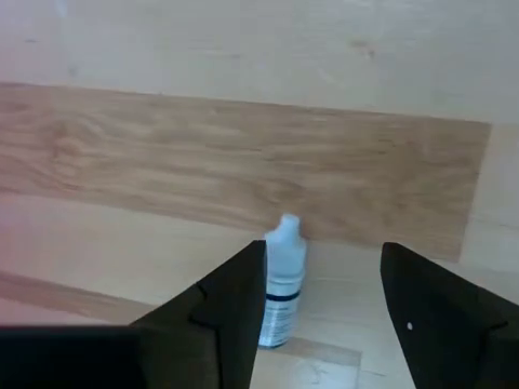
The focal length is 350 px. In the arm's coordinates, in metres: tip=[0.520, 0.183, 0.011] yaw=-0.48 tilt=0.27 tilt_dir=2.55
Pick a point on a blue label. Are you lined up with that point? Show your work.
Blue label: at (282, 283)
Going straight down, the gripper lands at: (335, 235)
Offset right in the image ≈ -0.015 m
Offset up in the image ≈ -0.013 m
Image right, in the arm's axes = (cos(yaw), sin(yaw)) = (cos(-0.48), sin(-0.48)) = (0.887, -0.462)
Image up, in the arm's axes = (-sin(yaw), cos(yaw)) = (0.462, 0.887)
Move = offset right · image right + offset up · image up = -0.015 · (0.887, -0.462) + (-0.013) · (0.462, 0.887) = (-0.019, -0.005) m
Target = tip + move = (0.520, 0.183) + (-0.019, -0.005) = (0.501, 0.178) m
Length of the move = √((-0.019)² + (-0.005)²) = 0.01965 m
Lined up (within 0.02 m)? 0.01965 < 0.02, so yes
